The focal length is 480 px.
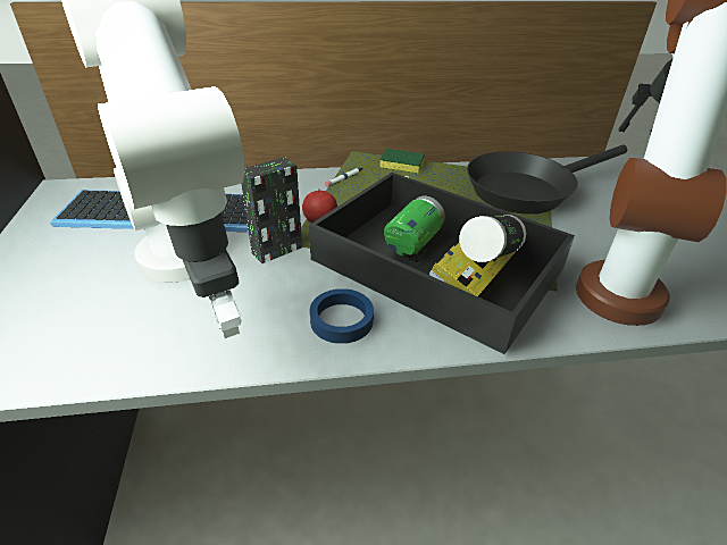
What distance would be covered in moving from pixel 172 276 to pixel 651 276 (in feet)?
2.530

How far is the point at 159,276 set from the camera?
82.1cm

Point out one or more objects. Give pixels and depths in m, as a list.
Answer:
- sponge (402, 160): 1.168 m
- bottle (492, 236): 0.692 m
- jar (415, 226): 0.846 m

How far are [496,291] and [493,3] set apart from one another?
79.5 cm

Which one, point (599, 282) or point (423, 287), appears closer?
point (423, 287)

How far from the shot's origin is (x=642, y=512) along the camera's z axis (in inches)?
54.41

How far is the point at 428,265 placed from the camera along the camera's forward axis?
2.887 feet

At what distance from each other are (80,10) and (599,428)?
67.75 inches

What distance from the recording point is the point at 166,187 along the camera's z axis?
46.9 centimetres

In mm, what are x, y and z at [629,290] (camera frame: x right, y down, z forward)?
(420, 28, 765)

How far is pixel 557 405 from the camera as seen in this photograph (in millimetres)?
1664

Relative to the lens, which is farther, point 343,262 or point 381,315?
point 343,262

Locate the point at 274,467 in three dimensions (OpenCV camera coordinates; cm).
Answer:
(-27.0, 58.9, 146.6)

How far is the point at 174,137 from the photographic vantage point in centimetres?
45.2

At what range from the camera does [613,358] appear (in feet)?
2.444

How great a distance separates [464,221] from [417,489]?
874 millimetres

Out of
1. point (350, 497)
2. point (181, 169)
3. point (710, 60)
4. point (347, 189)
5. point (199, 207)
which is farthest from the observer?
point (350, 497)

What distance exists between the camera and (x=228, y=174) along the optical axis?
49.6 cm
